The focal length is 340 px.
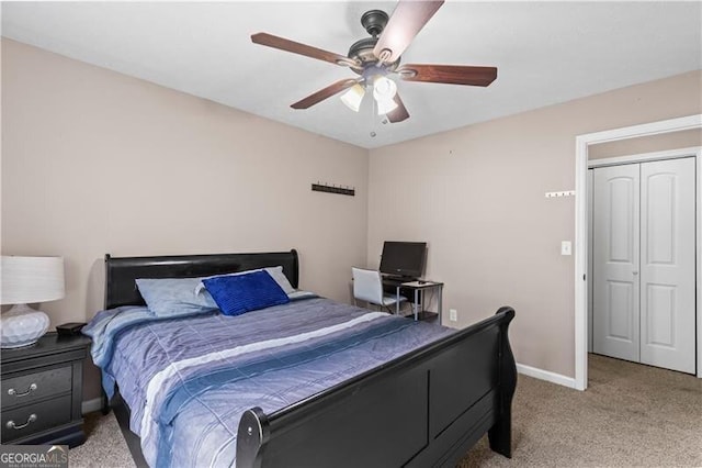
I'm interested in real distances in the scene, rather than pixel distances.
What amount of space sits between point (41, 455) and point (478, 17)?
3.44 m

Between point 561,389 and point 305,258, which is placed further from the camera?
point 305,258

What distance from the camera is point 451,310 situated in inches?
149

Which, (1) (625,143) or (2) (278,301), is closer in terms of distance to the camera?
(2) (278,301)

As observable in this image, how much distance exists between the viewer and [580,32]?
2010mm

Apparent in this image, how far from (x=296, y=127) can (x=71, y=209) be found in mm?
2192

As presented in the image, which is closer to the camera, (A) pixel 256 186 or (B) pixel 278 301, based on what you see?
(B) pixel 278 301

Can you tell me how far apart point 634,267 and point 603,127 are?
5.36 ft

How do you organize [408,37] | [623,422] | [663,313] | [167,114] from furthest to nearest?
1. [663,313]
2. [167,114]
3. [623,422]
4. [408,37]

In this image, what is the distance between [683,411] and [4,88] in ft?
16.8

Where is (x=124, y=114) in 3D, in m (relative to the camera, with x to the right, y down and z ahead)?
(-1.74, -0.91, 2.64)

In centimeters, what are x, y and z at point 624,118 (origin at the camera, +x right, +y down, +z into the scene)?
(217, -92, 273)

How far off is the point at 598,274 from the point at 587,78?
7.24 ft

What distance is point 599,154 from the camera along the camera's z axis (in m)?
3.71

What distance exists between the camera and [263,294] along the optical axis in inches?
108

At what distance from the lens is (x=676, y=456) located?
2.01 m

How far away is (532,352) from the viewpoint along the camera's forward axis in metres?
3.21

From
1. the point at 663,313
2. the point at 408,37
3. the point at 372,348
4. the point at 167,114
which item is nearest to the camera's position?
the point at 408,37

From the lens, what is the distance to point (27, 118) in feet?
7.38

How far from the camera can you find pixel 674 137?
3.29 m

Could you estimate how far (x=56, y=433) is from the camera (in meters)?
2.01

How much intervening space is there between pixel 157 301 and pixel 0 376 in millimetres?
822

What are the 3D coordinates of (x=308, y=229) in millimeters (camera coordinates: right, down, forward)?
(-485, -57, 3951)
